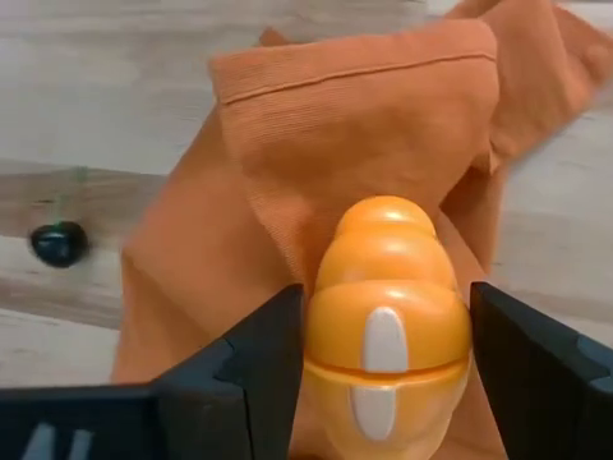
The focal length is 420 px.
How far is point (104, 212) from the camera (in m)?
0.224
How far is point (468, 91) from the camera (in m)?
0.135
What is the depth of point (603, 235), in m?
0.175
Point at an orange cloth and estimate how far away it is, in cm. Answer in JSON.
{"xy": [400, 114], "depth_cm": 13.2}
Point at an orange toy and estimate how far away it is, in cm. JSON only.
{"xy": [388, 340], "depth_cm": 8.9}
